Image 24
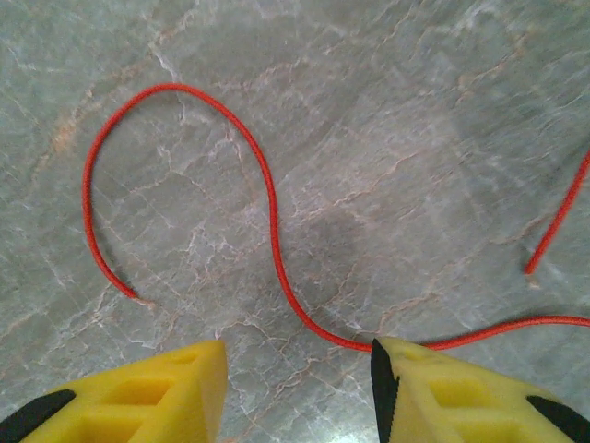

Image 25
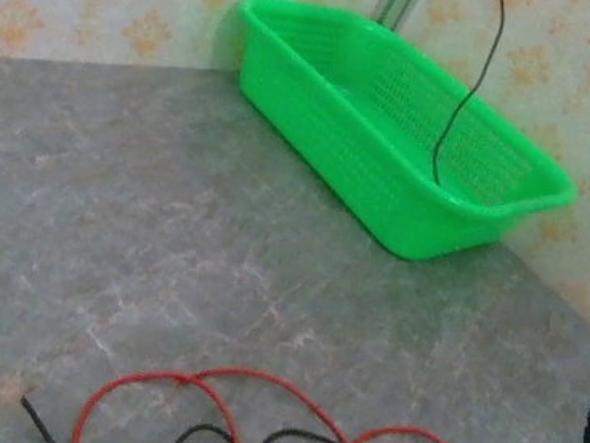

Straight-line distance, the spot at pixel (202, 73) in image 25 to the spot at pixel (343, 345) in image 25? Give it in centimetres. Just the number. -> 38.6
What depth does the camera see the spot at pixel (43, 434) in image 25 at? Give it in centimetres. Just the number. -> 32.1
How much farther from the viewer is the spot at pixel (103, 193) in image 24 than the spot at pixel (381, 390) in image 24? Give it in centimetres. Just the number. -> 9.3
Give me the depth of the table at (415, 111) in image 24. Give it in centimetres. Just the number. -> 16.5
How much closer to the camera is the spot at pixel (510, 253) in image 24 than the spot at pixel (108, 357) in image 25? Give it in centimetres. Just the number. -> 22.0
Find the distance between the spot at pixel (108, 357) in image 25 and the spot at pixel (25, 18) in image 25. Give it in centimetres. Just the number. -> 35.1
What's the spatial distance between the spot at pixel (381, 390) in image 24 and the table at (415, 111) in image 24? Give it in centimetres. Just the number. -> 12.7
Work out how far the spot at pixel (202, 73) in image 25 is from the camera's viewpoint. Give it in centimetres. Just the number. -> 72.1
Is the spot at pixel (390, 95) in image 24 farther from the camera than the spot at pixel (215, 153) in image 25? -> no
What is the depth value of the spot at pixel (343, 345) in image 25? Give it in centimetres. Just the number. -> 47.8
